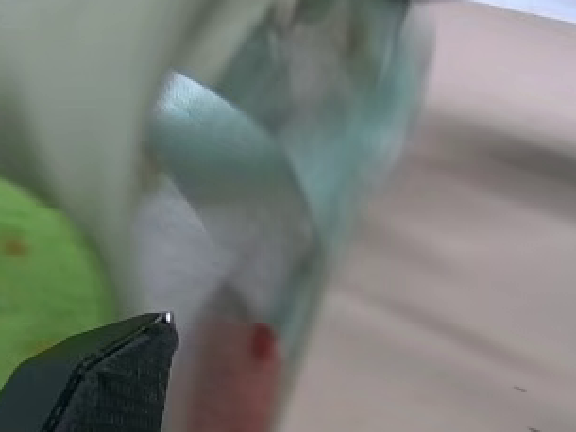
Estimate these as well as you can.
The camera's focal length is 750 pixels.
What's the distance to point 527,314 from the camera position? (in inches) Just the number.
12.0
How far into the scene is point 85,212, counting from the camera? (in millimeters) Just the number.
130
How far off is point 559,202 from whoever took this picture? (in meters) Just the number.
0.376
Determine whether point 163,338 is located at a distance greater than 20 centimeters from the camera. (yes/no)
no
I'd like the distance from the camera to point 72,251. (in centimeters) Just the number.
12.6
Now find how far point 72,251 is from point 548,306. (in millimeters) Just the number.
236
